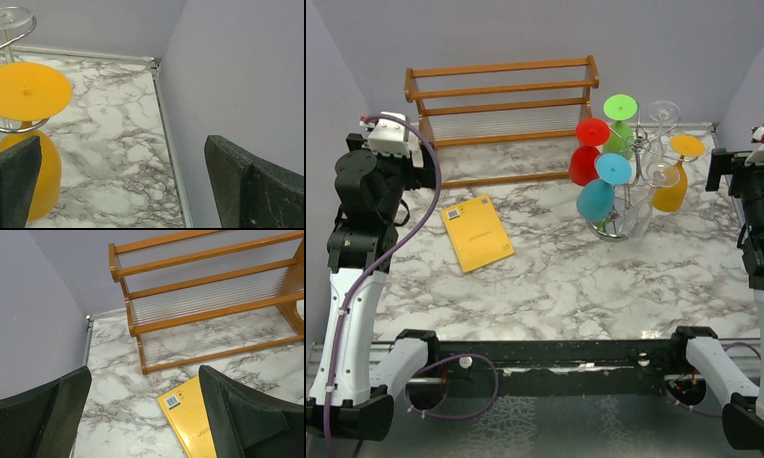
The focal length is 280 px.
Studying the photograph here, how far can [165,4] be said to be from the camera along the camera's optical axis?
66.9cm

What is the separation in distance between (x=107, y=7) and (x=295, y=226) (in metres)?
0.659

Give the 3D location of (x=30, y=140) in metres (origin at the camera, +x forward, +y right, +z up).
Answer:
(0.132, -0.060, -0.013)

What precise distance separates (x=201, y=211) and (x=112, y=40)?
0.476 meters

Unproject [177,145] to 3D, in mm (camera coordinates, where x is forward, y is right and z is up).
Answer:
(694, 63, -79)

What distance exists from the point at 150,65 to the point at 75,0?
274 mm

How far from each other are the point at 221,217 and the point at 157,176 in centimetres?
47.5

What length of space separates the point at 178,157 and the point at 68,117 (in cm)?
27.2

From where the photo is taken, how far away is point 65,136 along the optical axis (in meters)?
0.580

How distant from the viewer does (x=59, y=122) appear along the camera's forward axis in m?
0.594

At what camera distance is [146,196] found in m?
0.561

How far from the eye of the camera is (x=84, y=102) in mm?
644

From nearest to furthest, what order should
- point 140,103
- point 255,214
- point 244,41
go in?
point 255,214 → point 244,41 → point 140,103

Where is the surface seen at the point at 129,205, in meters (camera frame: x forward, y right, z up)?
(0.540, -0.044, -0.179)

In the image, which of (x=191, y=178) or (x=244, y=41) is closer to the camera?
(x=244, y=41)

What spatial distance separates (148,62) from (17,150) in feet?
2.293

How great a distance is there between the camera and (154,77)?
0.773 m

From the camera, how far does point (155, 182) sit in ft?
1.917

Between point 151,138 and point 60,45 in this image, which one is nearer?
point 151,138

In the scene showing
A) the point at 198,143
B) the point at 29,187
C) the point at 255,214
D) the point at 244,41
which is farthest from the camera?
the point at 198,143

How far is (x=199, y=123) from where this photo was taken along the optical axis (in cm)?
60.7

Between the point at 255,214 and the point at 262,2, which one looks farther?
the point at 262,2

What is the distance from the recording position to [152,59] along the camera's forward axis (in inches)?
31.75
